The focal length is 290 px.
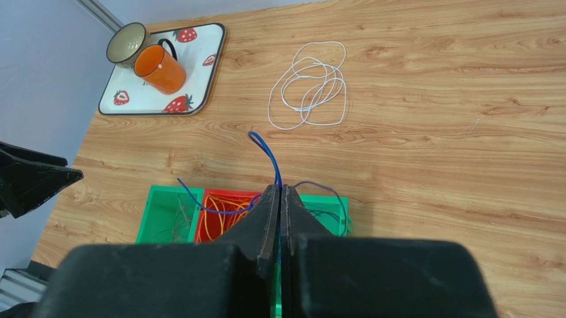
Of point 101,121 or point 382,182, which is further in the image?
point 101,121

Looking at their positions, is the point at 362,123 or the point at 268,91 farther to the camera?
the point at 268,91

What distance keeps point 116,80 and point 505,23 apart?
0.92 metres

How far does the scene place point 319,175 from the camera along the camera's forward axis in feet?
1.68

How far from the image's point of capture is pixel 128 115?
0.74 m

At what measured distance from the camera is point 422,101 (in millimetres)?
495

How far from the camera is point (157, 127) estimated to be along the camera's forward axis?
0.69 m

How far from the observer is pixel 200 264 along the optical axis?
3.3 cm

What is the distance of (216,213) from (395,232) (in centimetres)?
29.5

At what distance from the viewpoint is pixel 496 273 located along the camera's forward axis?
37.9cm

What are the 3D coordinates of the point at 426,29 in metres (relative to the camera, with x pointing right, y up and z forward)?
(0.281, 0.246, 0.540)

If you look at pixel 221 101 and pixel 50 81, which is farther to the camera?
pixel 50 81

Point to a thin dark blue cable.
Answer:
(269, 156)

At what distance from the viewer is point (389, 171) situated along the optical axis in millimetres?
473

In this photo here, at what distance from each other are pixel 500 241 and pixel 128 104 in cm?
83.6

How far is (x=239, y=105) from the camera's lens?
24.78 inches

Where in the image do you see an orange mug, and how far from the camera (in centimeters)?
(159, 68), 63.3 centimeters

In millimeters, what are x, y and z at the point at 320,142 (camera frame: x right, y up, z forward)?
(77, 28, 533)

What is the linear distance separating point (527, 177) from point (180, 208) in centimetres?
58.7
